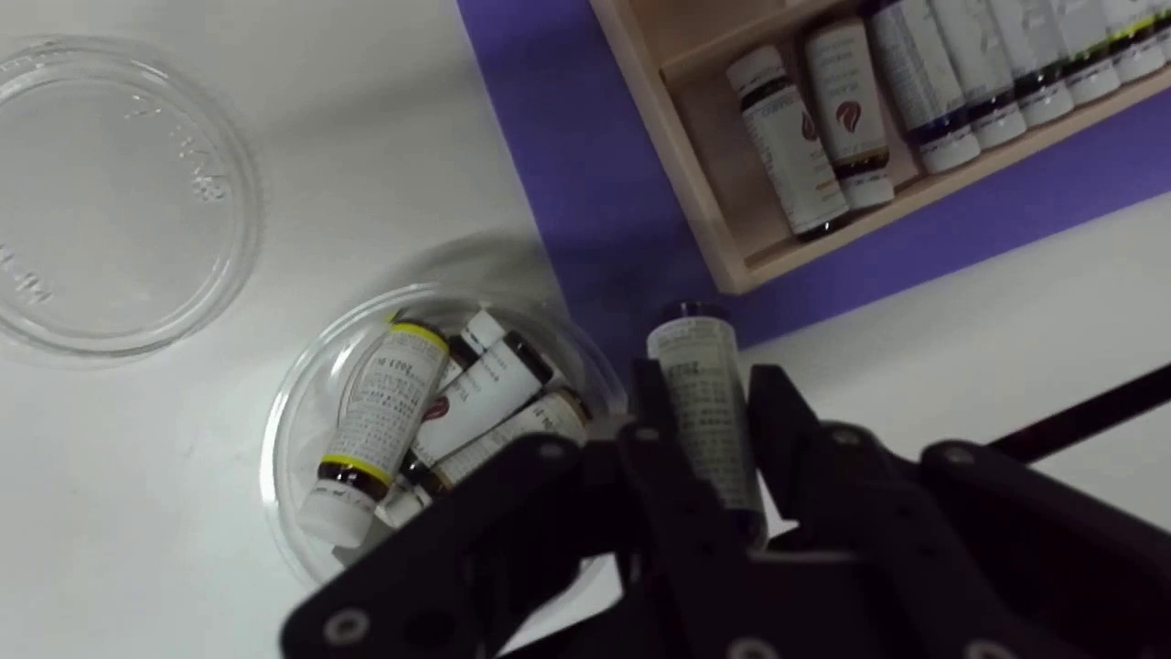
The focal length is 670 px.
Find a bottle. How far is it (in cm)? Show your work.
Position in the image: (778, 120)
Endpoints: (748, 54), (828, 233)
Size in pixels = √((828 − 748)² + (233 − 54)²) = 196 px
Physical size ≈ 7.9 cm
Depth = focal length × physical size / size in pixels = 670 × 7.9 / 196 = 27.0 cm
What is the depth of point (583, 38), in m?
0.28
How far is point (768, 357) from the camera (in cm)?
30.2
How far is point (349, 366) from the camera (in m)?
0.28
